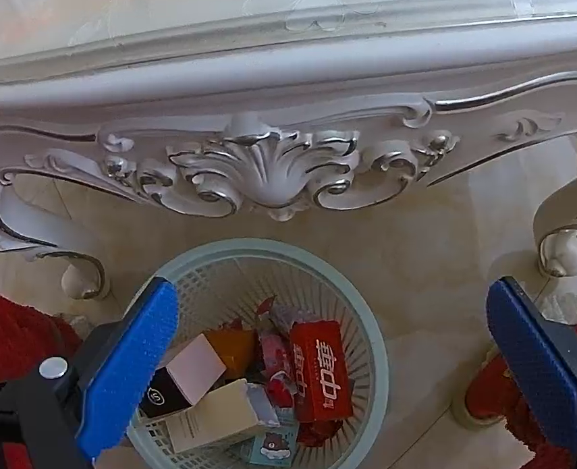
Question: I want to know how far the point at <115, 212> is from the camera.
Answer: 68 centimetres.

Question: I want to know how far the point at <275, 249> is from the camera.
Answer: 37 centimetres.

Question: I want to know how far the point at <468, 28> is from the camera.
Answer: 13 centimetres.

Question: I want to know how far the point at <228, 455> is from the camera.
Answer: 38 centimetres.

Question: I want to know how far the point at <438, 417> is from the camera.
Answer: 49 centimetres.

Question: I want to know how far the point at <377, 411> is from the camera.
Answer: 31 centimetres.

